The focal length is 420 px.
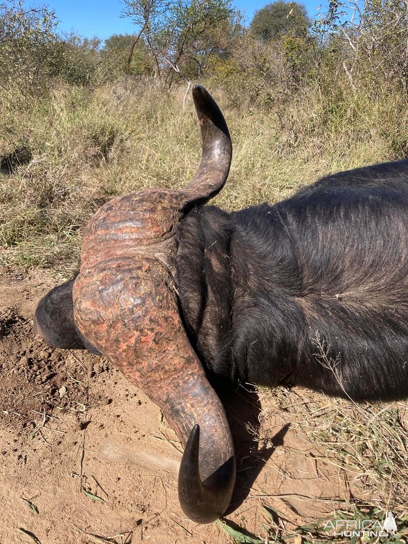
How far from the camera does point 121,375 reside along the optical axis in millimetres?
2893

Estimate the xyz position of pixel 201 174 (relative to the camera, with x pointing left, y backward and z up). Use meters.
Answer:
(0.02, -2.65, 0.62)

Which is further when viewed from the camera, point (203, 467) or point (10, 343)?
point (10, 343)

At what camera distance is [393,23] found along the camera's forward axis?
7598 millimetres

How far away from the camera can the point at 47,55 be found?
1009 cm

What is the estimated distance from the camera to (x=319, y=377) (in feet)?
7.46

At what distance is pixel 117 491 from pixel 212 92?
11.3 meters

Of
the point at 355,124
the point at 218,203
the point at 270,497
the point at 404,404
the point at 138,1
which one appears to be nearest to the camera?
the point at 270,497

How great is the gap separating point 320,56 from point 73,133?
512cm

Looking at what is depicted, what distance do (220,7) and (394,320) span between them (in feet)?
51.6

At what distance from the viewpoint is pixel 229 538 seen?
75.2 inches

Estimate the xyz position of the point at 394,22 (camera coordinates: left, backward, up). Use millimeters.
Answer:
(-3444, -7594, 4517)

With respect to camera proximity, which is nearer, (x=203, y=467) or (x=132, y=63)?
(x=203, y=467)

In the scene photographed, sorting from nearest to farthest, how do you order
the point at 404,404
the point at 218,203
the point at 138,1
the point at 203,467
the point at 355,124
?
1. the point at 203,467
2. the point at 404,404
3. the point at 218,203
4. the point at 355,124
5. the point at 138,1

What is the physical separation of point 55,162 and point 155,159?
53.0 inches

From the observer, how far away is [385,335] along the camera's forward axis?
6.94 ft

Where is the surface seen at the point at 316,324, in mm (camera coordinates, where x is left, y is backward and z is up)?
(-572, -2127, -269)

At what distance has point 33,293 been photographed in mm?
3807

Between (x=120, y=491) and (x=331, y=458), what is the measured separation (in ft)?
3.73

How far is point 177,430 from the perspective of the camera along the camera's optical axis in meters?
1.78

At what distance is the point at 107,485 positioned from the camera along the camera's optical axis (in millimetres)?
2182

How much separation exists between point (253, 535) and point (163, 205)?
5.25 ft

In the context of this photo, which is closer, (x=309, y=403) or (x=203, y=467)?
(x=203, y=467)
